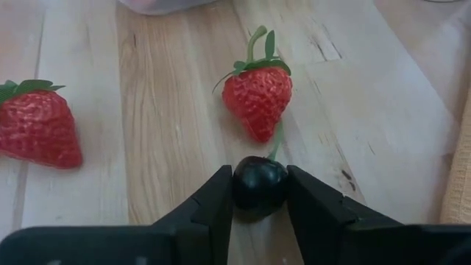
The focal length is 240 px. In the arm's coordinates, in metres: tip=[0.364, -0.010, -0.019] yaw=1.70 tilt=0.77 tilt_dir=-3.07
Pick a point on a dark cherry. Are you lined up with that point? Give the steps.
Dark cherry: pixel (260, 174)
Spot straight below the gripper: (259, 174)
Gap right in the picture ≈ -0.002 m
Gap up in the picture ≈ -0.004 m
Picture right, in the arm's axes = (cos(yaw), sin(yaw)) = (cos(1.70), sin(1.70)) = (-0.129, 0.992)
Picture up, in the arm's axes = (-sin(yaw), cos(yaw)) = (-0.992, -0.129)
Move = gap right × picture right + gap up × picture up = -0.002 × (-0.129, 0.992) + (-0.004) × (-0.992, -0.129) = (0.004, -0.001) m
Goal = tip + move = (0.364, -0.010) + (0.004, -0.001) = (0.368, -0.011) m
Length of the move = √(0.004² + (-0.001)²) = 0.004 m
Lined up (within 0.02 m)? 0.004 < 0.02, so yes
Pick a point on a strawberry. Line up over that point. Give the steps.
Strawberry: pixel (38, 136)
Spot straight below the gripper: (259, 174)
Gap right in the picture ≈ -0.091 m
Gap up in the picture ≈ 0.009 m
Picture right, in the arm's axes = (cos(yaw), sin(yaw)) = (cos(1.70), sin(1.70)) = (-0.129, 0.992)
Picture up, in the arm's axes = (-sin(yaw), cos(yaw)) = (-0.992, -0.129)
Move = gap right × picture right + gap up × picture up = -0.091 × (-0.129, 0.992) + 0.009 × (-0.992, -0.129) = (0.003, -0.091) m
Goal = tip + move = (0.364, -0.010) + (0.003, -0.091) = (0.367, -0.101) m
Length of the move = √(0.003² + (-0.091)²) = 0.091 m
Lined up before the move (within 0.02 m)? 0.091 ≥ 0.02, so no
